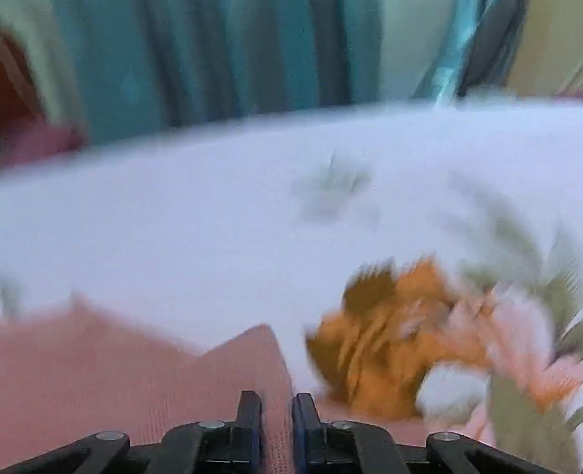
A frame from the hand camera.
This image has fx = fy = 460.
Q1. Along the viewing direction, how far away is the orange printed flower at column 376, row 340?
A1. 19.6 cm.

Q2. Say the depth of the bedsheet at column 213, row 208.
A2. 28.8 cm.

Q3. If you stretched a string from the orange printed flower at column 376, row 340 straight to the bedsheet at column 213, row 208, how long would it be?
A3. 14.0 cm.

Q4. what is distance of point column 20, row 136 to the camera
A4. 124.4 cm.

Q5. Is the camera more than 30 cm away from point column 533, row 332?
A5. Nope.

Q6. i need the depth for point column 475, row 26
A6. 91.8 cm.

